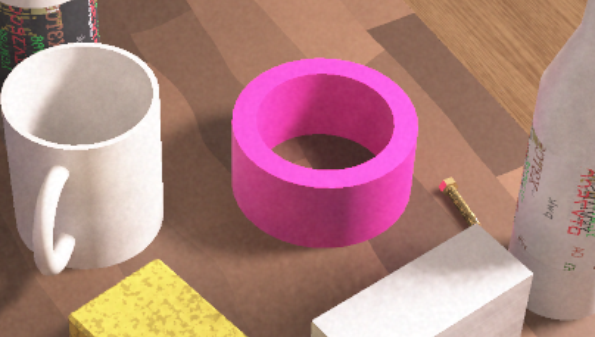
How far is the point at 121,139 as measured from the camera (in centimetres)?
81.5

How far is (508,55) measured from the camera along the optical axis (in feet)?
6.842

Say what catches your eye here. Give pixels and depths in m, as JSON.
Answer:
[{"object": "bolt", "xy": [458, 200], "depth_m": 0.908}, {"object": "bottle", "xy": [592, 134], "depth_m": 0.761}]

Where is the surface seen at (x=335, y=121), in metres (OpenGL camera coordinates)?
(0.022, 0.027, -0.942)

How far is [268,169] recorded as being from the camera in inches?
33.96

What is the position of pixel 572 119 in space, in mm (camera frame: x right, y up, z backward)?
(130, 23, -762)

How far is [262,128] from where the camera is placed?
0.918m

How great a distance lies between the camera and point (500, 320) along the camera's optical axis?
0.816 metres

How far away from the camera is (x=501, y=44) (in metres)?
2.099

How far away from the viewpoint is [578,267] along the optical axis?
0.828m

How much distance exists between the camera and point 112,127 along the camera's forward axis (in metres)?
0.903
